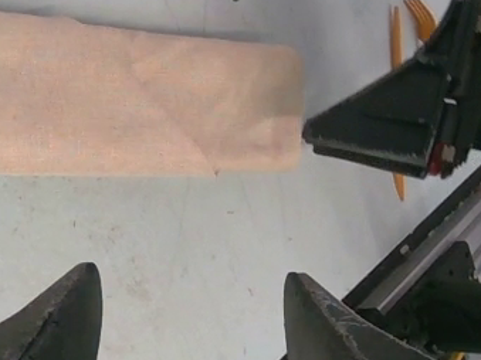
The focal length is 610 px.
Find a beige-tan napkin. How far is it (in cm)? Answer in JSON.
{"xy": [60, 95], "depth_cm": 32.8}
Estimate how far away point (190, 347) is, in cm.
39.0
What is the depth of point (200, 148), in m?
0.387
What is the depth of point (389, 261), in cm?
55.0
